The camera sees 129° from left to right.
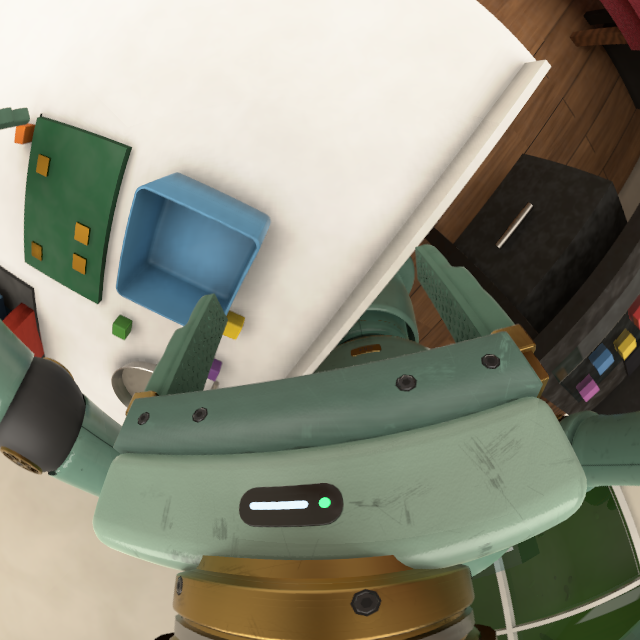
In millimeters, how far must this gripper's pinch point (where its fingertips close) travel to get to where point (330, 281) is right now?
203

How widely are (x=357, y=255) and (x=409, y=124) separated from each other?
16.5 centimetres

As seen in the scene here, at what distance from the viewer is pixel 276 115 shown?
0.765ft

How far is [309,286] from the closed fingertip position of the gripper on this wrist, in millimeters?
205

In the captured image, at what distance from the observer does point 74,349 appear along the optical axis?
1.357 ft

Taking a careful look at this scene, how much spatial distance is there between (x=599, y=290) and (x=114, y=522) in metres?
0.685

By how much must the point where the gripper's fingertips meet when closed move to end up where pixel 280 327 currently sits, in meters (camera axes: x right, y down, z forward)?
(-0.052, 0.029, 0.241)

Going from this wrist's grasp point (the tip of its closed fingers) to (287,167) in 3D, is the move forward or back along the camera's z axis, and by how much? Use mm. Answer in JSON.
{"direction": "forward", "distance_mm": 116}

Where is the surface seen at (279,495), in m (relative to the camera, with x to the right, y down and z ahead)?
(-0.007, 0.031, 0.044)

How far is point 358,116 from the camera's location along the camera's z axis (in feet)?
0.773

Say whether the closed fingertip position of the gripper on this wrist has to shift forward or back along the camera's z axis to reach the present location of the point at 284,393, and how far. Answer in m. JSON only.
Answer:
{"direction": "back", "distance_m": 0.086}

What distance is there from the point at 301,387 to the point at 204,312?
3.62 inches

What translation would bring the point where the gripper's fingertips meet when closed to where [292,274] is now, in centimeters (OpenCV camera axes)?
(-3.1, -3.6, 19.3)

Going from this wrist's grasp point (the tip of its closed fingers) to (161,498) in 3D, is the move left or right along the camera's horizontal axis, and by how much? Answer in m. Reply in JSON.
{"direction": "left", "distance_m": 0.031}

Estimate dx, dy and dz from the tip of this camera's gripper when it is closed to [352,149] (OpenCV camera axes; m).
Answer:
(0.036, -0.157, 0.106)

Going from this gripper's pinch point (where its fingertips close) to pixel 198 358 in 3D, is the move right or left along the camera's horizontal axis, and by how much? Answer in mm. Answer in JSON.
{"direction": "left", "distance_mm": 53}

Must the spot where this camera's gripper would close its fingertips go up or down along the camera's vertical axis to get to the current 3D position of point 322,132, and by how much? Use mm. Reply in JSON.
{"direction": "up", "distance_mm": 171}

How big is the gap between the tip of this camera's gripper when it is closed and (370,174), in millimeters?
191

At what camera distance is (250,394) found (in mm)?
67

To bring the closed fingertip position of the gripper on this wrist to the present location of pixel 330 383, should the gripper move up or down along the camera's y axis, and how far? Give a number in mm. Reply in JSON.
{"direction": "down", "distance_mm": 34}
